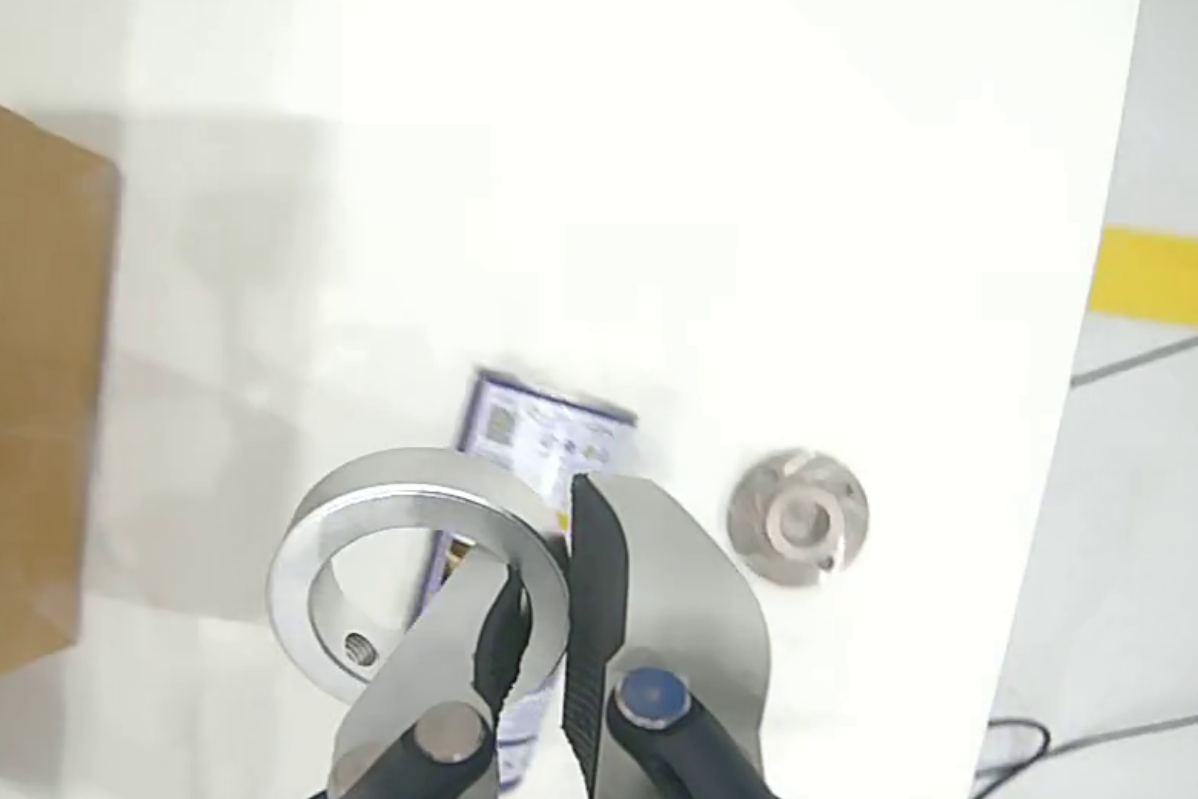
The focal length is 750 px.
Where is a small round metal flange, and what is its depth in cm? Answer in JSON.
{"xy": [797, 517], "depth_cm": 31.2}
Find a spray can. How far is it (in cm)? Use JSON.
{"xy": [546, 434], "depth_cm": 26.0}
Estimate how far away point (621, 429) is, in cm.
27.3
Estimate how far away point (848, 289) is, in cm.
30.5
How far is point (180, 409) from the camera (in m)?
0.346
